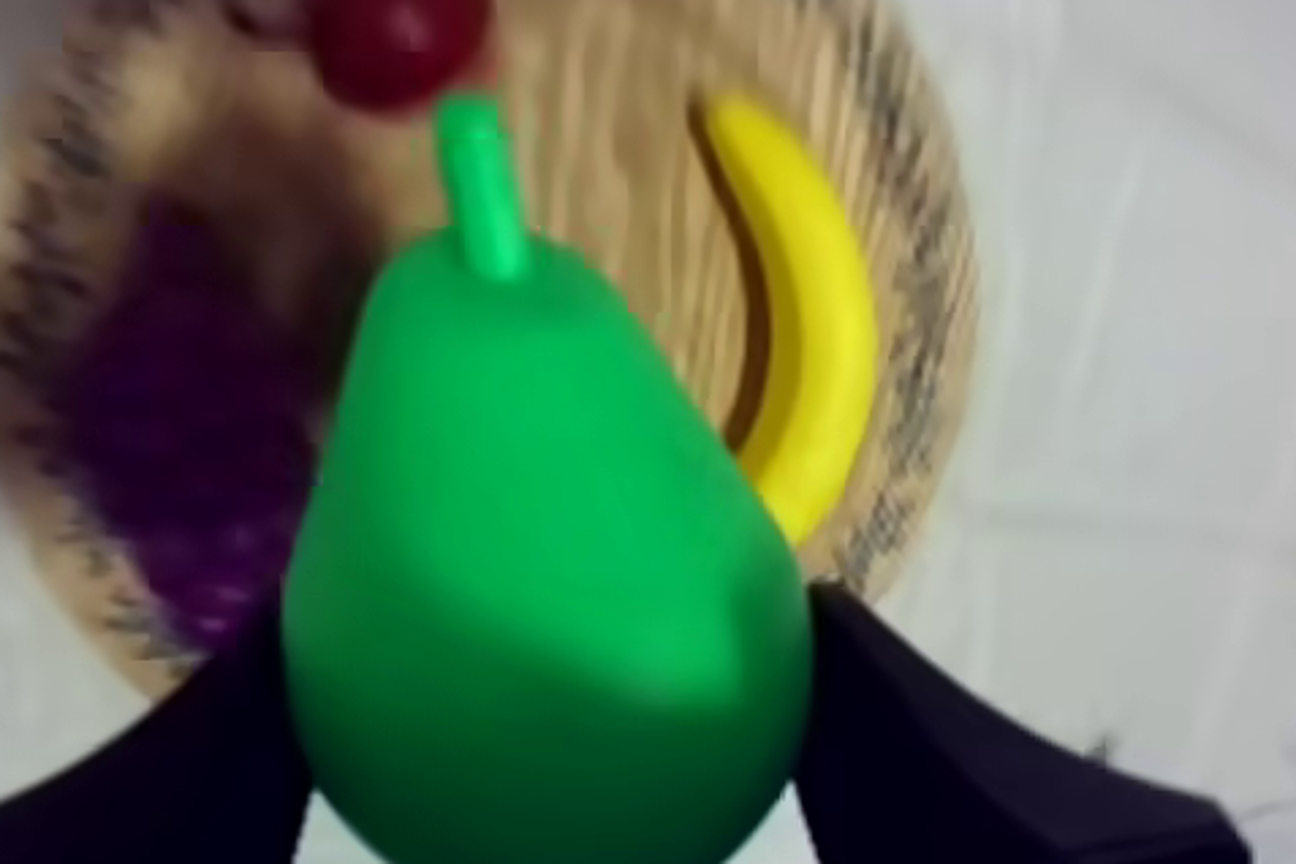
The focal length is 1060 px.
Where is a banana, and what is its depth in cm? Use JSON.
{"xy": [797, 457], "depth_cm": 31.6}
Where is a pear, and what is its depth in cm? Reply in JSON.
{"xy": [626, 775], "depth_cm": 9.8}
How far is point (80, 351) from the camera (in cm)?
28.6
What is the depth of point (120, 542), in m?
0.298
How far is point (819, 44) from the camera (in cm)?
32.5
